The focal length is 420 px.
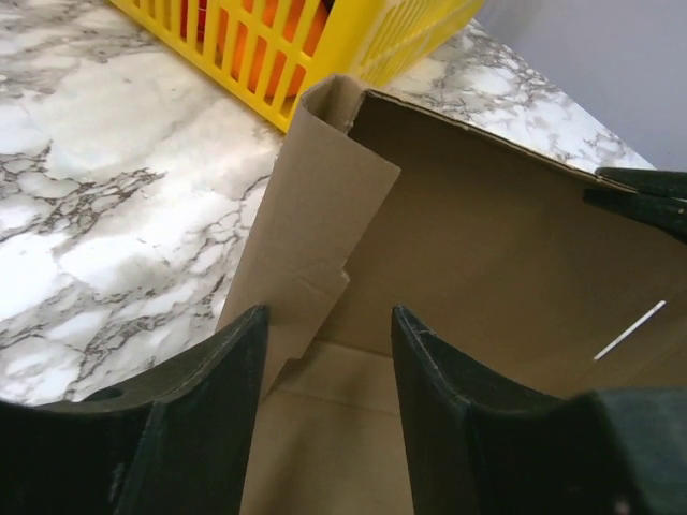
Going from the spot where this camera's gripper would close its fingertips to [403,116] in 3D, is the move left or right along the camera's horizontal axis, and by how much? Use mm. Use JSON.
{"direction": "right", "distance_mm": 26}

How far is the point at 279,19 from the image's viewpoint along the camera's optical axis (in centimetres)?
22.9

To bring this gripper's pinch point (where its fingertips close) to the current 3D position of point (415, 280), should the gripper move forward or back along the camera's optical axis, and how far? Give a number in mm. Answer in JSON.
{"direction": "forward", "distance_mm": 45}

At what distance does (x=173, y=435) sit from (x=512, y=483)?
5.1 cm

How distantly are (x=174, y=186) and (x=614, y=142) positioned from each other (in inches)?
22.24

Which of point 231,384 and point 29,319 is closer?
point 231,384

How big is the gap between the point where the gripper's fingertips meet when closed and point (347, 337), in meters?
0.070

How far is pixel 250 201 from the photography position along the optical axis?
0.839ft

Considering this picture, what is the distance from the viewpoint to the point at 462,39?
1.775 feet

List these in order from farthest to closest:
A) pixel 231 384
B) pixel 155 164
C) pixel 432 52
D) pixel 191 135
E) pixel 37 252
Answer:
pixel 432 52, pixel 191 135, pixel 155 164, pixel 37 252, pixel 231 384

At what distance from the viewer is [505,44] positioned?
638 mm

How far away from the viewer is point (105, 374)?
6.85 inches

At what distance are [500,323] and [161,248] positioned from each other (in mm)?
177

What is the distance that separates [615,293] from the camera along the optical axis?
19.8cm

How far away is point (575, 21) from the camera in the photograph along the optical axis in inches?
22.60

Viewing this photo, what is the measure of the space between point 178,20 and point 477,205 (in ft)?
0.763

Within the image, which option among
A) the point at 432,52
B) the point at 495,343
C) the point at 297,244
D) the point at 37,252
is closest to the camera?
the point at 297,244

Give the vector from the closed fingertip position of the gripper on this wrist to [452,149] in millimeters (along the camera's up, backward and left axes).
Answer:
(61, -7, -46)

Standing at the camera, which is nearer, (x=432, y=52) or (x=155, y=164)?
(x=155, y=164)

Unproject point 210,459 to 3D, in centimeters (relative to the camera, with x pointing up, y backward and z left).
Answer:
(-4.1, -8.6, 2.8)

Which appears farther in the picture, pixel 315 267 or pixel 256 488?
pixel 256 488

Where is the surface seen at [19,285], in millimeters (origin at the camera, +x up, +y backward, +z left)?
(-10, -180, 141)

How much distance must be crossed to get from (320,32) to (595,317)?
0.207 metres

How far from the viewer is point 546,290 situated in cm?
19.9

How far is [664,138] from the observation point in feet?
1.896

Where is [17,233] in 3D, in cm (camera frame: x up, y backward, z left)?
(1.3, -19.1, 15.1)

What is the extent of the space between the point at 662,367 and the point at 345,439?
167mm
